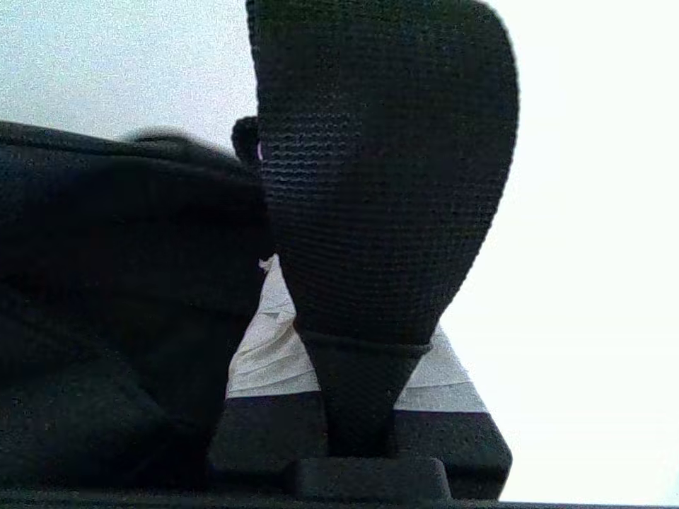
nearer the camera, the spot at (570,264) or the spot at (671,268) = spot at (570,264)
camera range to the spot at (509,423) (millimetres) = 411
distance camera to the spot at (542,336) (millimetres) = 427
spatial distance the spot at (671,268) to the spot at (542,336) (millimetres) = 203
